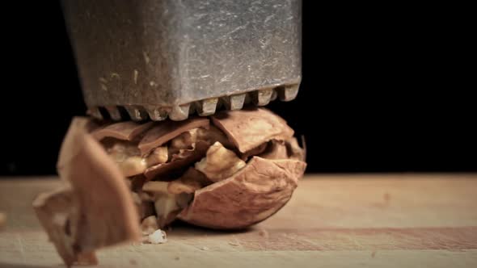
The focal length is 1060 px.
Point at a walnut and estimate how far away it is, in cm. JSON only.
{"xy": [169, 178], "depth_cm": 21.4}
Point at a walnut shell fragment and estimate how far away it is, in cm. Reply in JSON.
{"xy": [245, 195], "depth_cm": 20.4}
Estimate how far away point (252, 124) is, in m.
0.208
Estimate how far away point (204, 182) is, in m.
0.209
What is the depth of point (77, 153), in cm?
17.1
